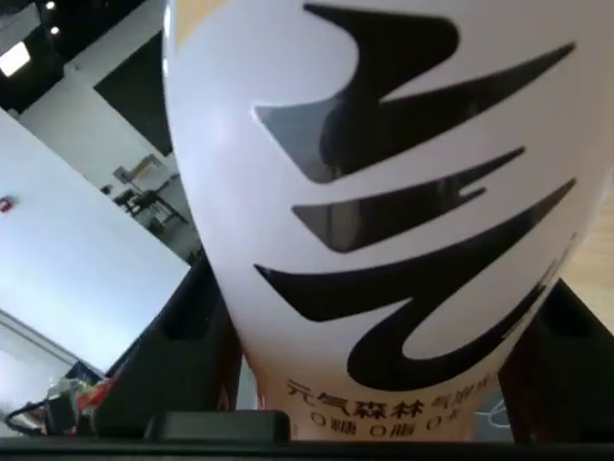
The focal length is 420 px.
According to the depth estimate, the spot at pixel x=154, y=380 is seven centimetres from the camera.
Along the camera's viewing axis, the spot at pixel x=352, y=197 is five centimetres out.
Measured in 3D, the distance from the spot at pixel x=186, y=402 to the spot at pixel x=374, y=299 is four centimetres.
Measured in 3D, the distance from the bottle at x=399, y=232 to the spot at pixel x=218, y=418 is four centimetres.
